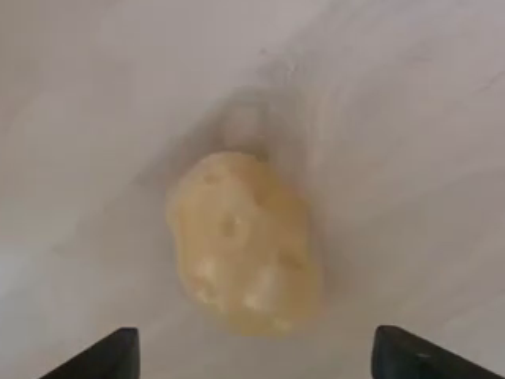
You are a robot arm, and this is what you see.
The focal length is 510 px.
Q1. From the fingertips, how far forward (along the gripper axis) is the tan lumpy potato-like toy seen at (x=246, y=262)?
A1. 4.0 cm

